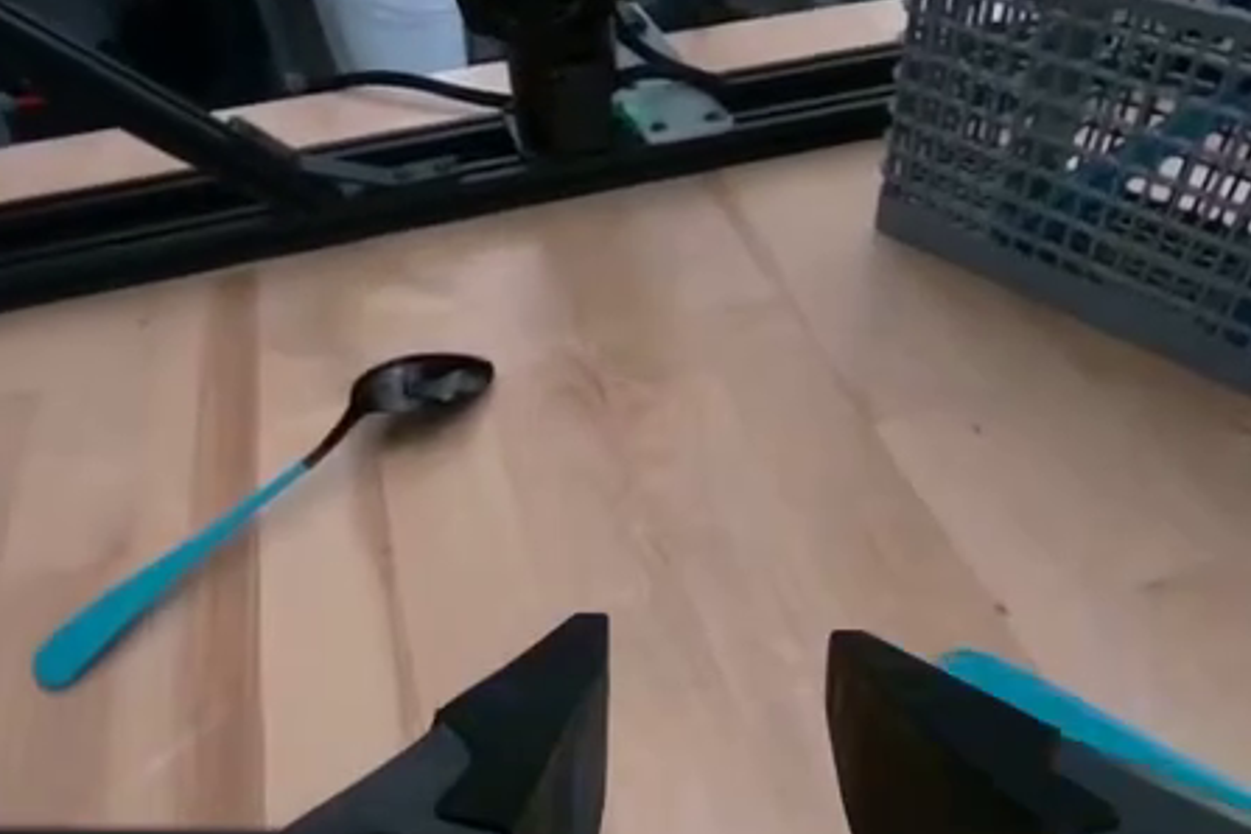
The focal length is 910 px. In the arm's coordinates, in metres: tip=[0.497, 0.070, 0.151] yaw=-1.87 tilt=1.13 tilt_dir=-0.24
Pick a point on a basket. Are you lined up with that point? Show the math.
Basket: pixel (1196, 149)
Where the gripper would land, going straight down: below the picture
Error right in the picture ≈ 0.180 m
Error up in the picture ≈ 0.251 m
Picture right, in the arm's axes = (cos(yaw), sin(yaw)) = (cos(-1.87), sin(-1.87)) = (-0.295, -0.956)
Picture up, in the arm's axes = (-sin(yaw), cos(yaw)) = (0.956, -0.295)
Move = error right * picture right + error up * picture up = 0.180 * (-0.295, -0.956) + 0.251 * (0.956, -0.295) = (0.187, -0.246) m
Goal = tip + move = (0.497, 0.070) + (0.187, -0.246) = (0.684, -0.176) m
Length of the move = sqrt(0.187^2 + (-0.246)^2) = 0.309 m
Lined up (within 0.02 m)? 0.309 >= 0.02, so no
